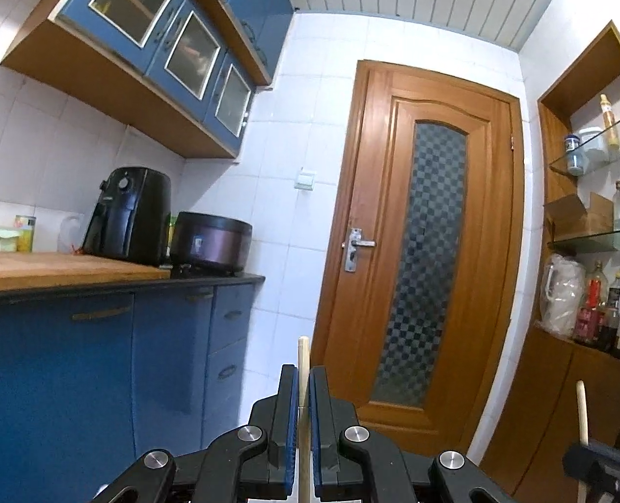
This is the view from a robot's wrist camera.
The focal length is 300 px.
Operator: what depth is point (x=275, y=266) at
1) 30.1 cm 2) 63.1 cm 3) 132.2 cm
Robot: 3
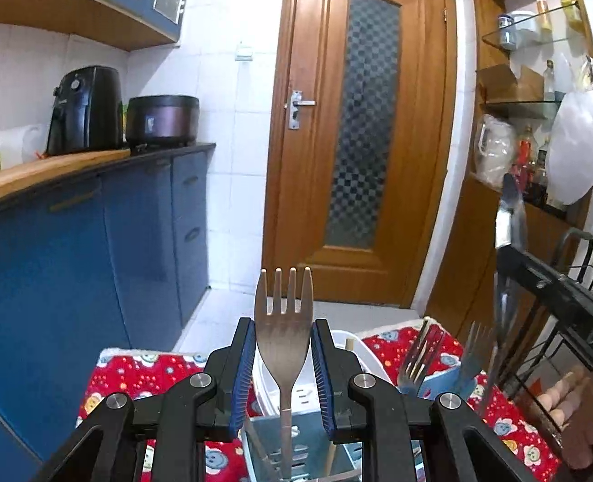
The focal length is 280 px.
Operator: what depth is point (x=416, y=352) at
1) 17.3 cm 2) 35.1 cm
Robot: 1
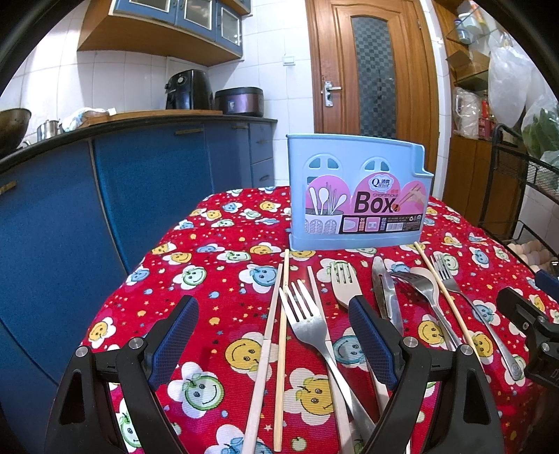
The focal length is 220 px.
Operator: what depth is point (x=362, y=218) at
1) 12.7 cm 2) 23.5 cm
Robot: 2
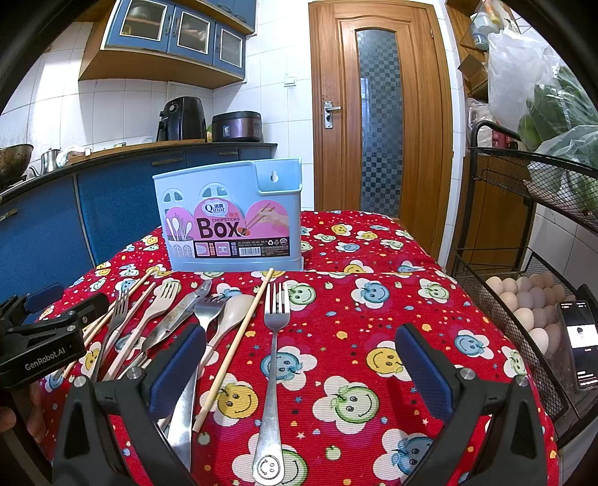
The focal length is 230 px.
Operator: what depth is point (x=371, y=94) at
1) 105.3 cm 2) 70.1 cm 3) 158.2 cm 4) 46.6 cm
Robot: 1
